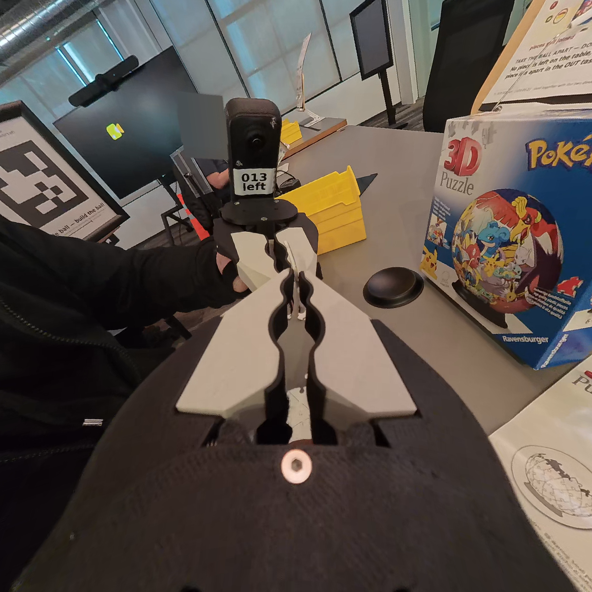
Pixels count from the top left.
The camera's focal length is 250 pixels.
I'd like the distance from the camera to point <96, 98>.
The range from the camera to point <96, 98> is 2802 millimetres.
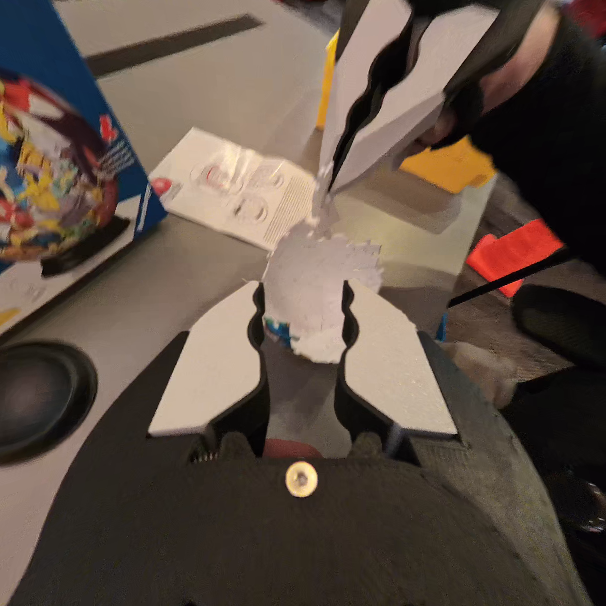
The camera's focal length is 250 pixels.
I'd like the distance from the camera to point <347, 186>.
The range from the camera to point <347, 186> is 134 millimetres.
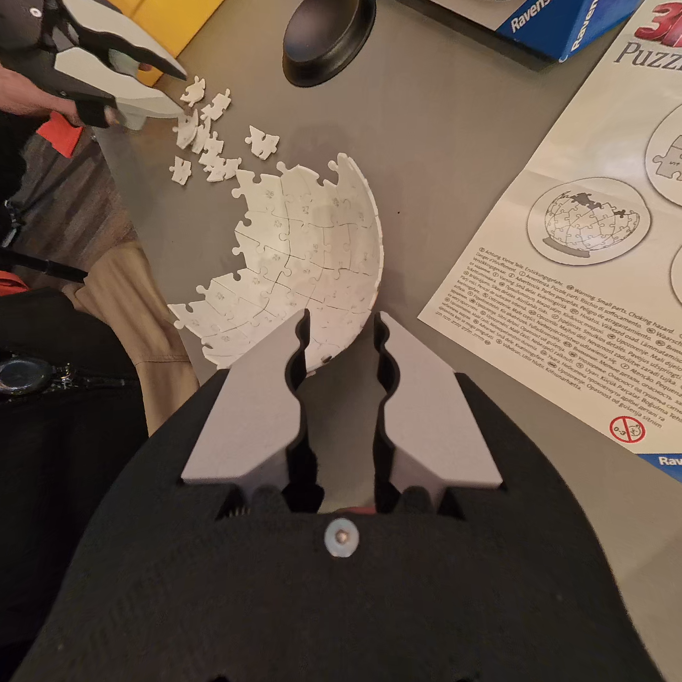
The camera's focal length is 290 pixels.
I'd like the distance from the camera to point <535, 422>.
The range from the camera to point <535, 422> is 147 millimetres.
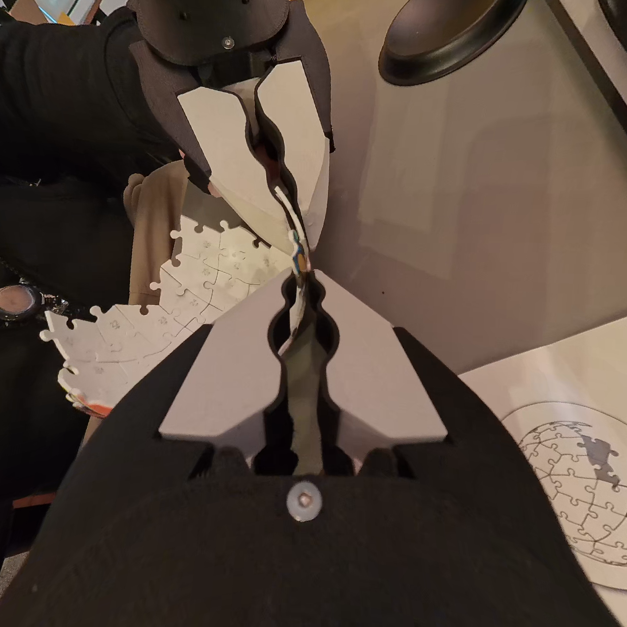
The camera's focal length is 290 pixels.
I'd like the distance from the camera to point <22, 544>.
The range from the camera to point <22, 544> is 324 millimetres.
